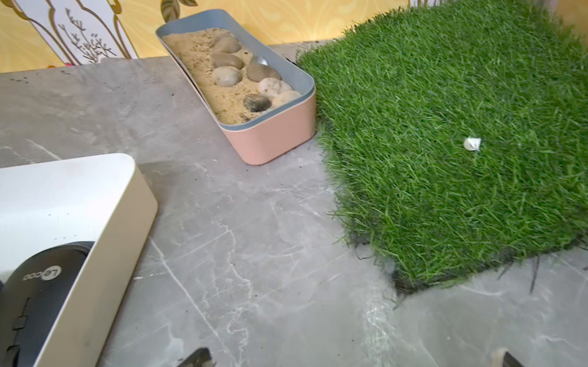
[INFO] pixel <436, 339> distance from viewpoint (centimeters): 15
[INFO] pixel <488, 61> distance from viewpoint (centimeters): 27
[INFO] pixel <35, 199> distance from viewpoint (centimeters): 29
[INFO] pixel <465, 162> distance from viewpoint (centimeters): 20
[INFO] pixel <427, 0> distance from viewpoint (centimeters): 42
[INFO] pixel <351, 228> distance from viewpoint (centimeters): 21
